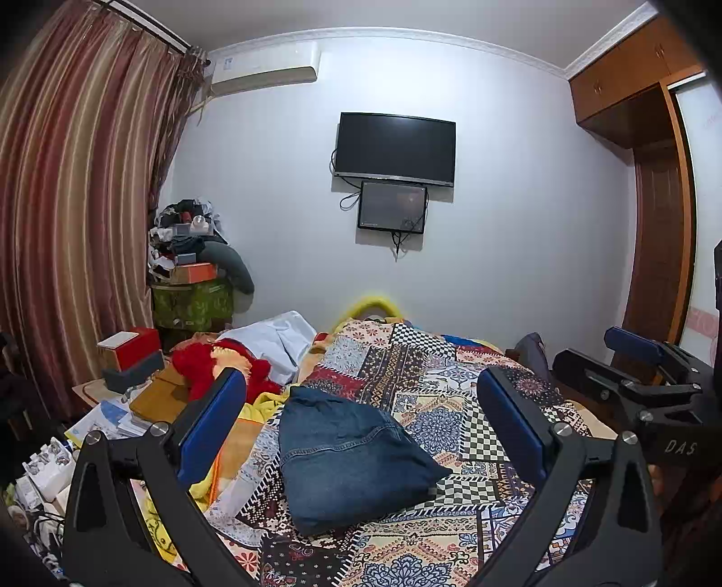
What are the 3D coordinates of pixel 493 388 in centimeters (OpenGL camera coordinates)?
(5.2, -3.9, -9.7)

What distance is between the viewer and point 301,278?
180.7cm

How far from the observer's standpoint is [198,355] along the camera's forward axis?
64.3 cm

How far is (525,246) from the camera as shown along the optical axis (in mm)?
1621

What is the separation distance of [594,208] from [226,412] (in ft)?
7.88

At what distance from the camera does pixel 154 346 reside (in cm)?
91.5

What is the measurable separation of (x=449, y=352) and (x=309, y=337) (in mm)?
552

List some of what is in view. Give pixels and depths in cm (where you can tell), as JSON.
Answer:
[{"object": "white cloth", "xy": [280, 339], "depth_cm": 106.7}, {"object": "wooden wardrobe", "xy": [654, 271]}, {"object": "patchwork bed cover", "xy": [451, 407], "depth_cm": 56.5}]

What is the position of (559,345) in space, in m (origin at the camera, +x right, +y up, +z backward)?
(1.526, -0.427, -1.729)

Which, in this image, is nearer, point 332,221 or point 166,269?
point 166,269

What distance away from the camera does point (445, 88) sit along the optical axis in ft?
4.77

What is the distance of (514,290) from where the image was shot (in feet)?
5.53

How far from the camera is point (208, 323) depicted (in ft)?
4.92

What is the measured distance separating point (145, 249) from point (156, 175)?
59.9 cm

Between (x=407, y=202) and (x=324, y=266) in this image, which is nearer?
(x=407, y=202)

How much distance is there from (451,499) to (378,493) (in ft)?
0.41

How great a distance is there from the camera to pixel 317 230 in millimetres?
1735
